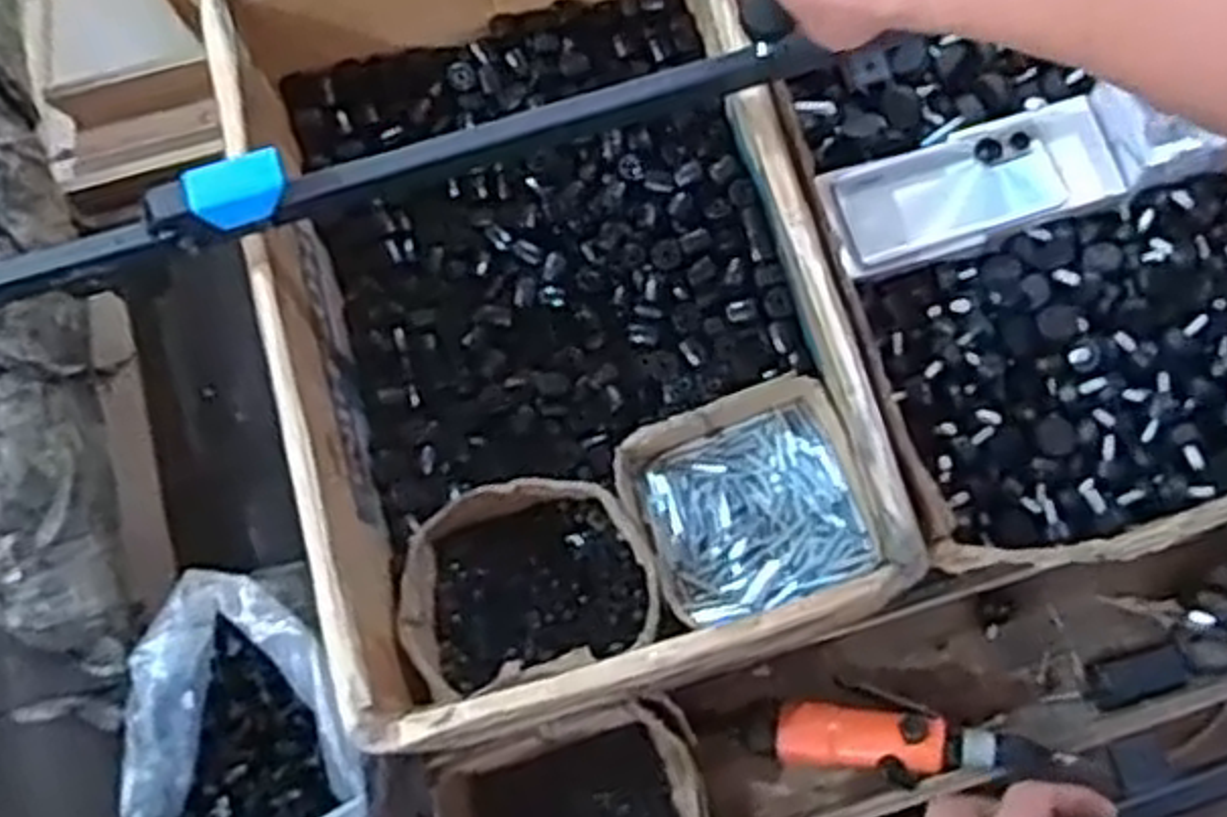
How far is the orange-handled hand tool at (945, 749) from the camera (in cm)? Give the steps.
Edges: (732, 729), (1112, 792)
Real size parallel to the image plane ~ 26.8 cm
Apparent size = sqrt((1112 - 732)**2 + (792 - 729)**2) = 385 px
Focal length ~ 1210 px
Distance = focal length * real size / apparent size = 1210 * 26.8 / 385 = 84.2 cm
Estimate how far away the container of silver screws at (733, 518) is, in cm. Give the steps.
Edges: (639, 534), (849, 456)
Real size parallel to the image plane ~ 15.3 cm
Apparent size = sqrt((849 - 639)**2 + (534 - 456)**2) = 224 px
Distance = focal length * real size / apparent size = 1210 * 15.3 / 224 = 82.6 cm
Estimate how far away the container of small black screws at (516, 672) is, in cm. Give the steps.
Edges: (396, 620), (650, 548)
Real size parallel to the image plane ~ 17.9 cm
Apparent size = sqrt((650 - 396)**2 + (620 - 548)**2) = 264 px
Distance = focal length * real size / apparent size = 1210 * 17.9 / 264 = 82.0 cm
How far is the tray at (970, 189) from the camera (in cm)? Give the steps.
Edges: (831, 234), (1107, 145)
Real size parallel to the image plane ~ 21.0 cm
Apparent size = sqrt((1107 - 831)**2 + (234 - 145)**2) = 290 px
Distance = focal length * real size / apparent size = 1210 * 21.0 / 290 = 87.6 cm
